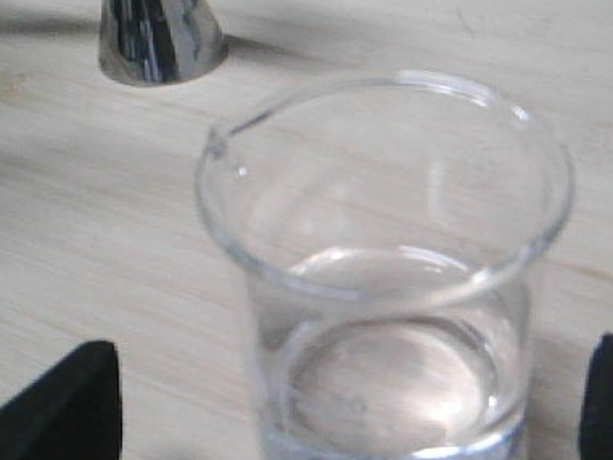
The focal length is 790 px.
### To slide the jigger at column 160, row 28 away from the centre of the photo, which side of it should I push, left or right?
right

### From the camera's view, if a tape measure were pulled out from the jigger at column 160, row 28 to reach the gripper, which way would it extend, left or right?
right

